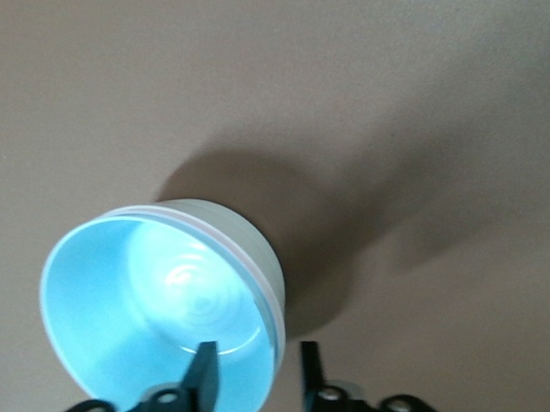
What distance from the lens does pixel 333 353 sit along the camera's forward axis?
0.226 metres

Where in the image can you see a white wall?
(251, 242)

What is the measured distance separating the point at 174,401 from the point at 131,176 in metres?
0.144

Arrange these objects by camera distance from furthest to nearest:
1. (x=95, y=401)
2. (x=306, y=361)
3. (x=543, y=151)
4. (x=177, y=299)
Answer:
(x=177, y=299)
(x=543, y=151)
(x=306, y=361)
(x=95, y=401)

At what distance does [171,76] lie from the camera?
0.203 m

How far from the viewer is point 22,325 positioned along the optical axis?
272 mm

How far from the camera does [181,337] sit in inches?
8.68

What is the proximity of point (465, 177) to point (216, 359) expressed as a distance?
13.4cm

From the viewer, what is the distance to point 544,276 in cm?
18.3

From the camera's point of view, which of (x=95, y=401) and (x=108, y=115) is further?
(x=108, y=115)

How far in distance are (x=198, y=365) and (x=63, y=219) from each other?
0.152 meters

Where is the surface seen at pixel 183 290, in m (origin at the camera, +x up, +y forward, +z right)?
(-0.045, 0.213, -0.049)

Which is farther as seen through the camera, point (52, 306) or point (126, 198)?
point (126, 198)

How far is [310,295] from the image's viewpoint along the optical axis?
8.51 inches

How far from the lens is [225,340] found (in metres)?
0.216

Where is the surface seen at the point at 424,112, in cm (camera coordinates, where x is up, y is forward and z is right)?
(4.2, 17.6, 6.6)

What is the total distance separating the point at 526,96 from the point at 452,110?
0.029 meters

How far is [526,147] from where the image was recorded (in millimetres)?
169
